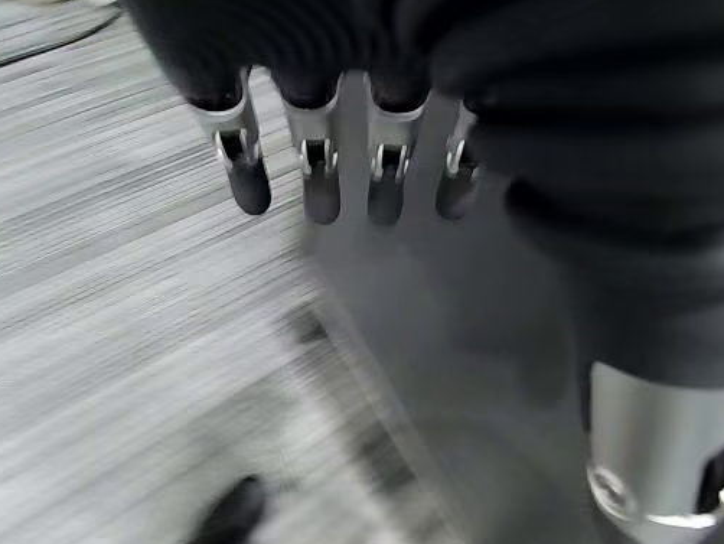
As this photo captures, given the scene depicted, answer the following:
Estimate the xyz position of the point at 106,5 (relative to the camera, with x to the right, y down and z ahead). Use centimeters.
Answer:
(-42.7, -44.3, 81.4)

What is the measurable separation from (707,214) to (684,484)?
2.68 inches

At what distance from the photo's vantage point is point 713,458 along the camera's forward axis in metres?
0.087

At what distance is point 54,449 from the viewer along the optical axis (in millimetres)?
555

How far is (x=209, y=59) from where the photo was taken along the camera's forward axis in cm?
8.6

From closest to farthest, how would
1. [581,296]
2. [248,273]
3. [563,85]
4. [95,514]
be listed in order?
1. [563,85]
2. [581,296]
3. [95,514]
4. [248,273]

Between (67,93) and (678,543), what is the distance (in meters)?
0.903

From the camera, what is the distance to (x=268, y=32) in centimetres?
7.7

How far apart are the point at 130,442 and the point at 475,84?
63.9 cm

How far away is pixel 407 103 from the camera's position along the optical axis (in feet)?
0.407

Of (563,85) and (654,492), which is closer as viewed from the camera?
(563,85)

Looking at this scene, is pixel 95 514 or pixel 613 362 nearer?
pixel 613 362

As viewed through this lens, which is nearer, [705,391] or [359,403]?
[705,391]

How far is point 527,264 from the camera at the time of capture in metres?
0.222

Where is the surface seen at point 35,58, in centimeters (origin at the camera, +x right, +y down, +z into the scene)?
(-51.1, -33.2, 75.9)

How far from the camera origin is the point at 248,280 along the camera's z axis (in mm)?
684

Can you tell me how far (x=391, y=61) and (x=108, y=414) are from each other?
640 millimetres

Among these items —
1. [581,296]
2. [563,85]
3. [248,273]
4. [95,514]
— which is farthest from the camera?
[248,273]

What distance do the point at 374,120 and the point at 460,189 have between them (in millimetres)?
42

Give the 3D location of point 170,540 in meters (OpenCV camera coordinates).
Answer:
(-0.232, 0.327, 0.533)

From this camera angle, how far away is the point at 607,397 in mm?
93

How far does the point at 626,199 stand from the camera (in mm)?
66

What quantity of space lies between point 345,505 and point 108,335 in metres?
0.393
